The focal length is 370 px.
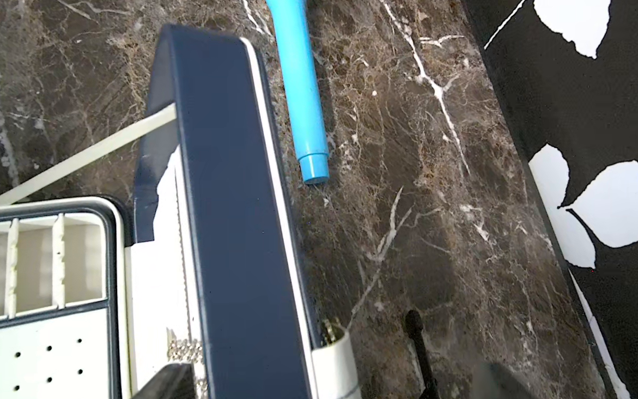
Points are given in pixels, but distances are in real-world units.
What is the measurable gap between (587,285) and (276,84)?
0.392 metres

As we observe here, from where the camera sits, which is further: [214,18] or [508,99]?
[508,99]

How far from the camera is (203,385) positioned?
98mm

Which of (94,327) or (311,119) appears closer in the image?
(94,327)

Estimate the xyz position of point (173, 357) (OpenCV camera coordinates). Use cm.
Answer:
(-8.2, 8.3, 21.8)

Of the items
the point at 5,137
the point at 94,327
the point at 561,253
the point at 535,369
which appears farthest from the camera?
the point at 561,253

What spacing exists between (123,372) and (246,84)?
0.586 feet

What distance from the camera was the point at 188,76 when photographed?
0.114 m

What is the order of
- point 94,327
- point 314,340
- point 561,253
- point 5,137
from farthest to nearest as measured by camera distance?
point 561,253
point 5,137
point 94,327
point 314,340

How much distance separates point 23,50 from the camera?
0.319 m

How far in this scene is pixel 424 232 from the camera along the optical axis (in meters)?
0.372

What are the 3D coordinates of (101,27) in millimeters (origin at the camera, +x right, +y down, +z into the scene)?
(-207, -154, 343)

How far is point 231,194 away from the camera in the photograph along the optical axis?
0.354ft

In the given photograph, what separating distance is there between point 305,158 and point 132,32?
20.6 centimetres

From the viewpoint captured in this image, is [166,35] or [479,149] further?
[479,149]

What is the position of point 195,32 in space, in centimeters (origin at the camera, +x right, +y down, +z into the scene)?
(-4.1, -5.2, 11.9)

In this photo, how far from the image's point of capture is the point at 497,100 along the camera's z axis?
1.487 feet

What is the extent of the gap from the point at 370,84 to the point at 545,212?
250 mm

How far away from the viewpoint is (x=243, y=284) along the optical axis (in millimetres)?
102

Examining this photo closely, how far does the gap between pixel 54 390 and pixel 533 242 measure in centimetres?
43.1

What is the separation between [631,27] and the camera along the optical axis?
1.060 ft

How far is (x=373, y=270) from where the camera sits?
0.347 m

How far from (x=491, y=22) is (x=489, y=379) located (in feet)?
1.658
